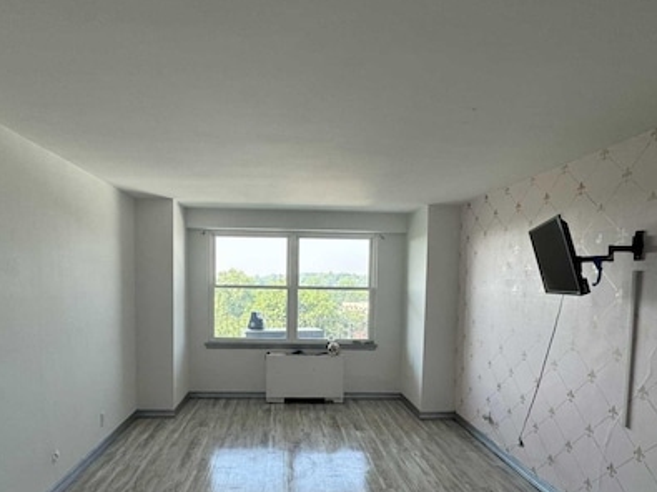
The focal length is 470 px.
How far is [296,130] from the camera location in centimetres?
263

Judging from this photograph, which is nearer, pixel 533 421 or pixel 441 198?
pixel 533 421

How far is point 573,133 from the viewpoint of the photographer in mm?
2789

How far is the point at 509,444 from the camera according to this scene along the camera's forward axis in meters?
3.95

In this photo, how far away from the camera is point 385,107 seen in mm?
2306

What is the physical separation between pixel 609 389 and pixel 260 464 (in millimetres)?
2605

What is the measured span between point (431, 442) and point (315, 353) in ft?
6.53

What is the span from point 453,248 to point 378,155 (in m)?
2.54

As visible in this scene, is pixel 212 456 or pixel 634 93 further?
pixel 212 456

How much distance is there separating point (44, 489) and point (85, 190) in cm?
224

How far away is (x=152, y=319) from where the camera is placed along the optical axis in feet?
16.2

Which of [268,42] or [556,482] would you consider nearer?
[268,42]

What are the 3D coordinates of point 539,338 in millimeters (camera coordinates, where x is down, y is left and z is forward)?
(728, -1604, 3650)

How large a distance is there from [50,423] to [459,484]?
3.02 meters

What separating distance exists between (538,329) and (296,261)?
10.5 ft

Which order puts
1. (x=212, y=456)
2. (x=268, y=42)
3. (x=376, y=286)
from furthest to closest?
1. (x=376, y=286)
2. (x=212, y=456)
3. (x=268, y=42)

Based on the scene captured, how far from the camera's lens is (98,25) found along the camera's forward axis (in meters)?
1.57

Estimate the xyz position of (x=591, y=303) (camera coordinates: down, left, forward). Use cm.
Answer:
(39, -167, 310)

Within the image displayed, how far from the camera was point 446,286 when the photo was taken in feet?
17.6

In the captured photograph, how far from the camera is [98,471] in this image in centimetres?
342

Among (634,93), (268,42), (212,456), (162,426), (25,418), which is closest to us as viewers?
(268,42)

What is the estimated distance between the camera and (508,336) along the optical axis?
4.15 metres

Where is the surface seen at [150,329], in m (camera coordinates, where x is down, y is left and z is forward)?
(0.93, 1.94, 4.92)
